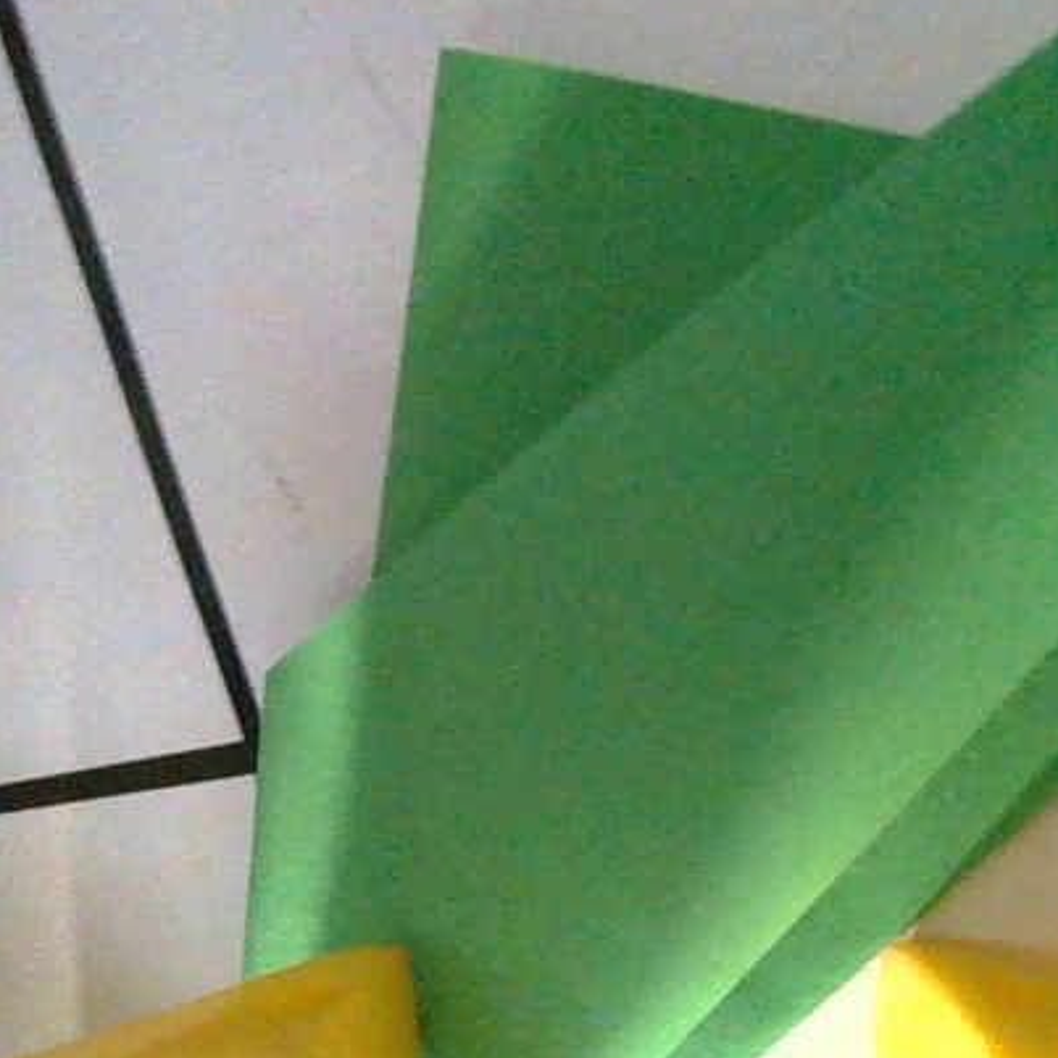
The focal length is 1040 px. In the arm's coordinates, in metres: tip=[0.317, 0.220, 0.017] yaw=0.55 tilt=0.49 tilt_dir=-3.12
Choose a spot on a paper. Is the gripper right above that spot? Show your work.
Paper: at (782, 577)
Spot straight below the gripper: (646, 997)
Error right in the picture ≈ 0.012 m
Error up in the picture ≈ 0.039 m
Picture right, in the arm's axes = (cos(yaw), sin(yaw)) = (cos(0.55), sin(0.55)) = (0.853, 0.523)
Picture up, in the arm's axes = (-sin(yaw), cos(yaw)) = (-0.523, 0.853)
Move = error right × picture right + error up × picture up = 0.012 × (0.853, 0.523) + 0.039 × (-0.523, 0.853) = (-0.010, 0.040) m
New position = tip + move = (0.317, 0.220) + (-0.010, 0.040) = (0.307, 0.260) m
Distance to move = √((-0.010)² + 0.040²) = 0.041 m
Lined up (within 0.02 m)? 0.041 ≥ 0.02, so no
